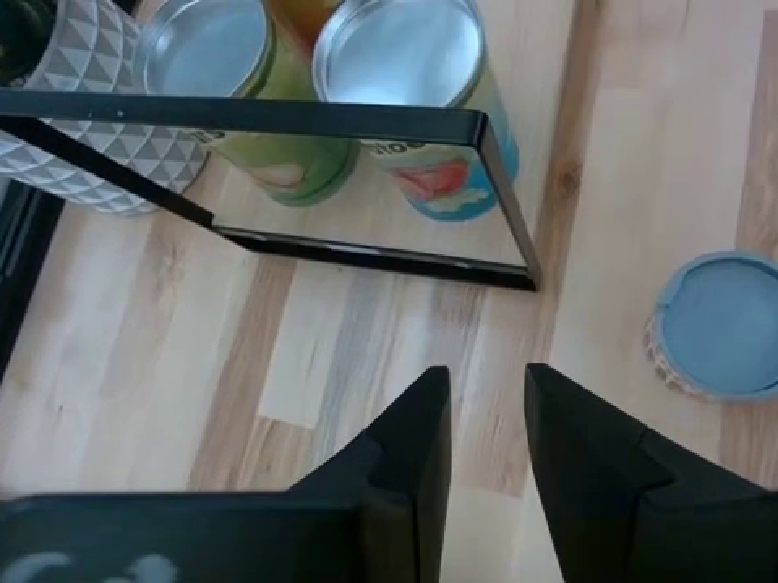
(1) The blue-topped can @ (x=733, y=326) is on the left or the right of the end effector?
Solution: right
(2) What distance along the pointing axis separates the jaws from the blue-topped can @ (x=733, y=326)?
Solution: around 0.117 metres
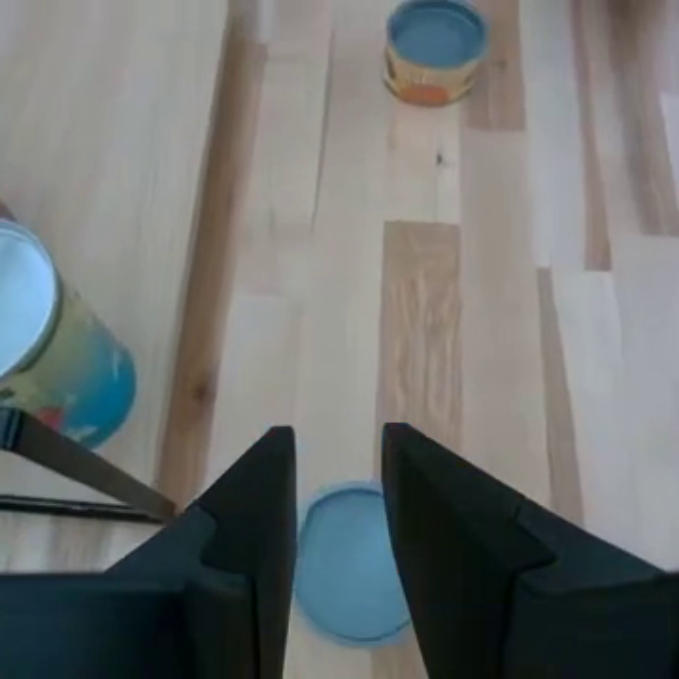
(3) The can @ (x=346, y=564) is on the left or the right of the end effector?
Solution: right
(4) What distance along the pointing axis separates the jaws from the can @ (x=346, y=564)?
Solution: around 0.112 metres
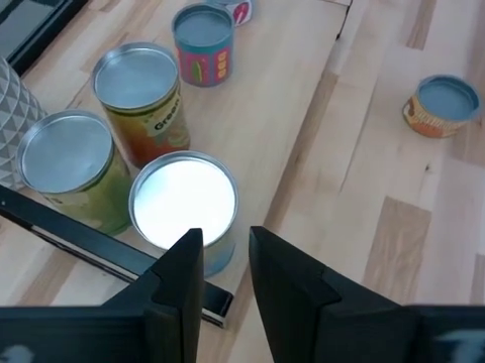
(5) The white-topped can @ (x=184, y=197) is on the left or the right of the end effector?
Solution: left
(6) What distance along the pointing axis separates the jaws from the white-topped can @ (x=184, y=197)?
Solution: around 0.098 metres
